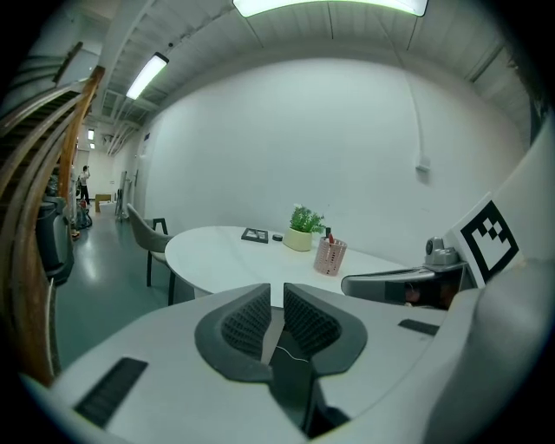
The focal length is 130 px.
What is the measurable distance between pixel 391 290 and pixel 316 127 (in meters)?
0.92

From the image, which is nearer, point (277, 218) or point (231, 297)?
point (231, 297)

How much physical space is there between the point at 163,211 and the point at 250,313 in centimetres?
192.8

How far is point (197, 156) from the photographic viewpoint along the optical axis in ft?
3.60

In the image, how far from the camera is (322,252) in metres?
0.39

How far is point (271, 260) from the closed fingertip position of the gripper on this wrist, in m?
0.32

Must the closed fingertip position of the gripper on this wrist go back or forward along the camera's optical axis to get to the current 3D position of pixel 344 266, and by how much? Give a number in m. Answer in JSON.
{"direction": "forward", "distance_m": 0.342}

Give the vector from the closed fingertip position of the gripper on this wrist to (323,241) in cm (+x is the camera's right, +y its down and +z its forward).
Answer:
(13.6, 1.4, 28.0)

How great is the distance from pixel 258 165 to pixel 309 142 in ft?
1.20

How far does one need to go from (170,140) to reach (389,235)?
2458 millimetres

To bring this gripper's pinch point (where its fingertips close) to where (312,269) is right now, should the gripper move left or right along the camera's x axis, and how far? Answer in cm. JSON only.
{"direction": "right", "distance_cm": 10.9}

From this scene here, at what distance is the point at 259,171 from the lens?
34.12 inches

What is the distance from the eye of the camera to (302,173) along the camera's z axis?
2.521 ft

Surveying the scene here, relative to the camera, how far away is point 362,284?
0.403 ft

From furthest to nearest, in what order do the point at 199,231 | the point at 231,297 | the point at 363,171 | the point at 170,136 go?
the point at 170,136, the point at 363,171, the point at 199,231, the point at 231,297

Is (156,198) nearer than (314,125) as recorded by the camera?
No

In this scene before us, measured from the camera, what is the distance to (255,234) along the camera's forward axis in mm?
611

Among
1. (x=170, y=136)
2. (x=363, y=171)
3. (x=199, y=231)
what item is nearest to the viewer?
(x=199, y=231)

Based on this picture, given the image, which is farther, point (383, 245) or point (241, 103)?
point (241, 103)

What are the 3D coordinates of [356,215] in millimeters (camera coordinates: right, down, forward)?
(454, -24, 674)

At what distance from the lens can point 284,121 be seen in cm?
78.6

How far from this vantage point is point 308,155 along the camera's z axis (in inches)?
29.49

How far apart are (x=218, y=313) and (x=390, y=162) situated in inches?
37.45

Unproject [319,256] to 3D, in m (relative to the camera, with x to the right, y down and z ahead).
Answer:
(0.136, 0.116, 0.395)

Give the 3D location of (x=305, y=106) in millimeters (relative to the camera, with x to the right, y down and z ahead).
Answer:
(202, -787, 729)

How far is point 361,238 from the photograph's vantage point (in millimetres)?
670

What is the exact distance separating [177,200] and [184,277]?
1.38 m
